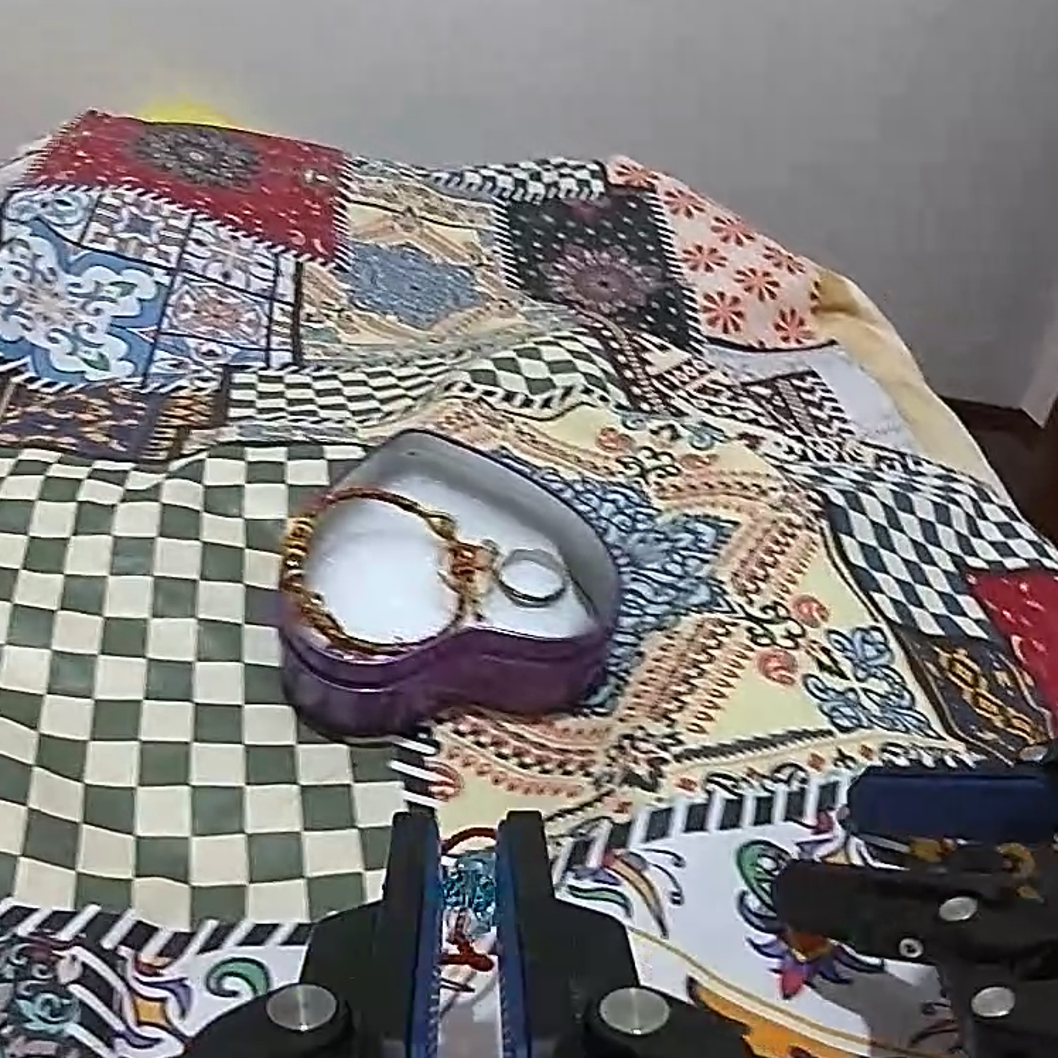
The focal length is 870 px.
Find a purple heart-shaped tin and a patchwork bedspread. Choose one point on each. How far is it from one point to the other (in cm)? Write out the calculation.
Purple heart-shaped tin: at (458, 673), depth: about 24.4 cm
Patchwork bedspread: at (48, 702), depth: about 22.8 cm
Offset across the image: about 11.8 cm
Depth offset = 24.4 - 22.8 = 1.6 cm
Total distance = sqrt(offset across the image^2 + depth offset^2) = sqrt(11.8^2 + 1.6^2) = 11.9 cm
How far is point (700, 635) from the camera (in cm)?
25.8
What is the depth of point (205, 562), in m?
0.271
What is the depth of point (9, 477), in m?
0.272
